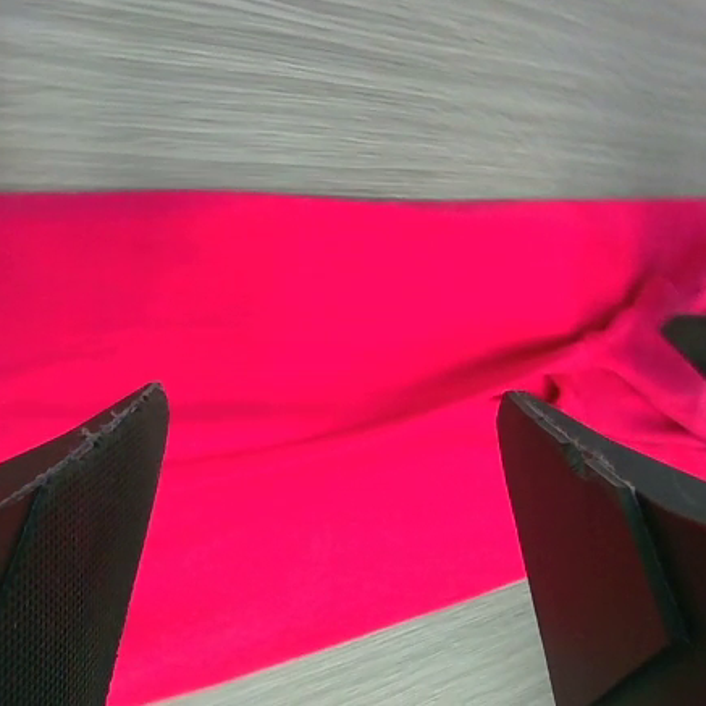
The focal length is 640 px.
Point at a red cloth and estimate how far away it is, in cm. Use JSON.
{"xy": [335, 343], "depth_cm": 27.8}
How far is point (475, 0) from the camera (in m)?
0.29
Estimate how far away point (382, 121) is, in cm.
27.6
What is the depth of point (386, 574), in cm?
31.1
